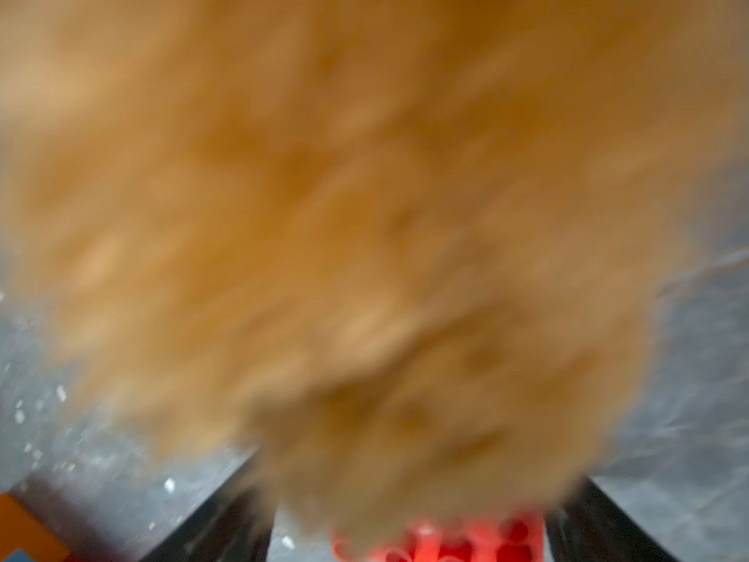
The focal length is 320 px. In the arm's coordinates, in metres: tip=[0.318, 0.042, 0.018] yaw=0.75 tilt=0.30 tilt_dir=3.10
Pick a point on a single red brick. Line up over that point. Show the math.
Single red brick: pixel (466, 540)
Where the gripper would land: (423, 437)
Gap right in the picture ≈ 0.015 m
Gap up in the picture ≈ -0.011 m
Picture right, in the arm's axes = (cos(yaw), sin(yaw)) = (cos(0.75), sin(0.75)) = (0.732, 0.682)
Picture up, in the arm's axes = (-sin(yaw), cos(yaw)) = (-0.682, 0.732)
Move = gap right × picture right + gap up × picture up = 0.015 × (0.732, 0.682) + (-0.011) × (-0.682, 0.732) = (0.018, 0.002) m
Goal = tip + move = (0.318, 0.042) + (0.018, 0.002) = (0.336, 0.044) m
Length of the move = √(0.018² + 0.002²) = 0.018 m
Lined up already (within 0.02 m)? 0.018 < 0.02, so yes
